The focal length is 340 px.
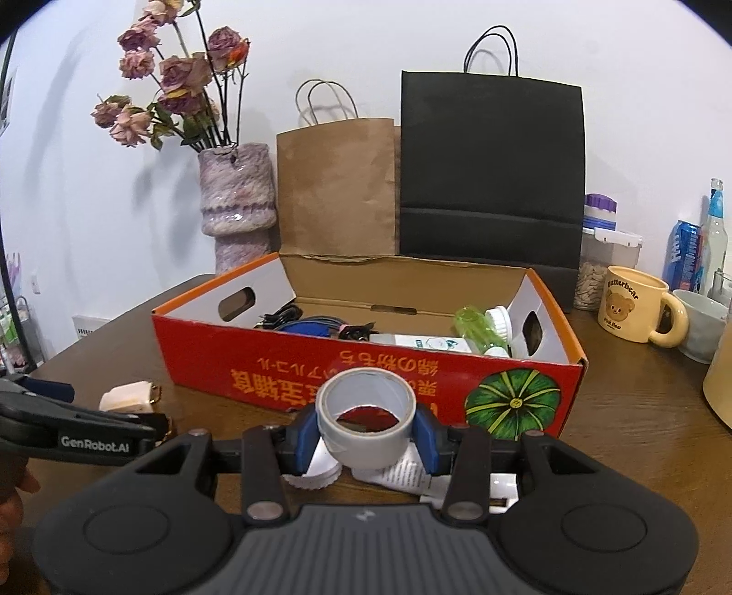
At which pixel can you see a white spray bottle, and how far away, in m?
(402, 473), 0.168 m

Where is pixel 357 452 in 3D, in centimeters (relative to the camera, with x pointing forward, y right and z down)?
(12.2, -0.4, 4.6)

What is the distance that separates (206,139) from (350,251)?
0.31 meters

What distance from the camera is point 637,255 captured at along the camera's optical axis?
37.3cm

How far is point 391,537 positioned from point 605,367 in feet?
1.12

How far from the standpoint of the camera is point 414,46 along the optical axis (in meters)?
0.41

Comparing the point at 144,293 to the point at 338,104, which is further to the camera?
the point at 144,293

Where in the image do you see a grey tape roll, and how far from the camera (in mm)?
(366,423), 227 mm

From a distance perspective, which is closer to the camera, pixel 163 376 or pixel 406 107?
pixel 163 376

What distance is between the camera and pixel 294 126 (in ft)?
1.70

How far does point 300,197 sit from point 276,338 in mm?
376

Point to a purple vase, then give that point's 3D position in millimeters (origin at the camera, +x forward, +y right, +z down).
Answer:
(238,206), at (481, -204, -195)

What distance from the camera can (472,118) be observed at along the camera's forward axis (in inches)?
14.37

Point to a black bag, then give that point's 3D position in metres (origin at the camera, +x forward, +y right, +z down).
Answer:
(492, 174), at (0.387, 0.161, -0.203)

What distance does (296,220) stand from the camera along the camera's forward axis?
0.53m

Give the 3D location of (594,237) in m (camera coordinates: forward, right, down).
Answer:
(0.379, 0.311, -0.128)

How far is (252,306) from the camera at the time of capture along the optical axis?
383mm

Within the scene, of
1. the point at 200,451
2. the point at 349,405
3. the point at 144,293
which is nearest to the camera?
the point at 200,451

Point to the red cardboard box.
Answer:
(415, 381)

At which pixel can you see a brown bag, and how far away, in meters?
(336, 187), 0.487 meters

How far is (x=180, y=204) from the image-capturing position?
2.085 feet

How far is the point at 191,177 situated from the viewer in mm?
603

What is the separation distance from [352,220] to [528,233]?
10.07 inches
